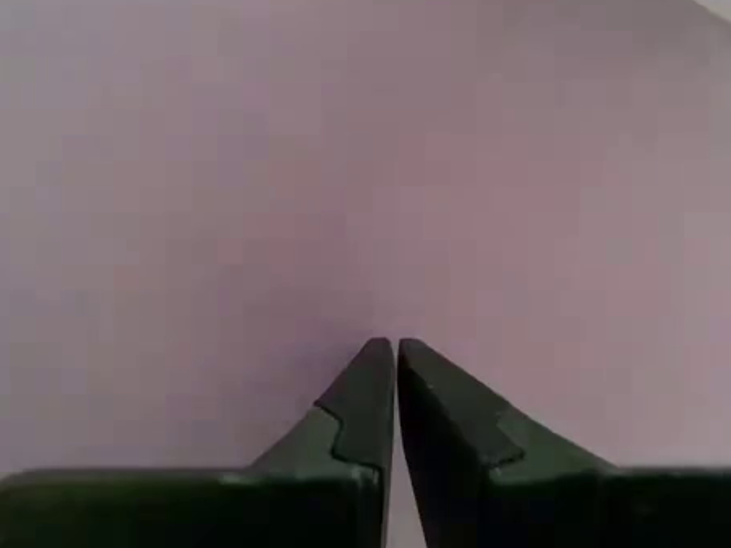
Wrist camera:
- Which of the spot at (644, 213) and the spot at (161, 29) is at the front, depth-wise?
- That would be the spot at (161, 29).
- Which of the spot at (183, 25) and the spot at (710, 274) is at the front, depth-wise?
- That would be the spot at (183, 25).
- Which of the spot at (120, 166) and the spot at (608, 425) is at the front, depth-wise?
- That would be the spot at (120, 166).
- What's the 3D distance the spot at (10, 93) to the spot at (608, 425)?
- Roughly 0.159 m.
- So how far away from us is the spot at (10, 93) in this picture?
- About 0.106 m from the camera.
